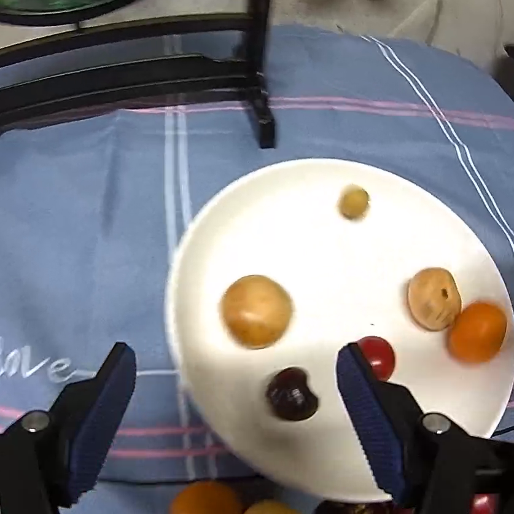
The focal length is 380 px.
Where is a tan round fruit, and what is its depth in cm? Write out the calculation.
Location: (256, 310)
Opposite edges: (230, 285), (281, 337)
Size in the image = sqrt((281 - 230)^2 + (337 - 285)^2) = 73 px
Real size ≈ 4.4 cm
Depth = focal length * real size / size in the image = 380 * 4.4 / 73 = 22.9 cm
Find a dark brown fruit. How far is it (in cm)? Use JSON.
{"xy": [292, 393], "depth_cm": 19.7}
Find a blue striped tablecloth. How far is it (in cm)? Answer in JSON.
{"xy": [19, 242], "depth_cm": 27.6}
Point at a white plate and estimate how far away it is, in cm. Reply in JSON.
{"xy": [296, 229], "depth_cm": 28.8}
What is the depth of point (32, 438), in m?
0.065
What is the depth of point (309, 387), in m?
0.202
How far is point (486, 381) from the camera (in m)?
0.213
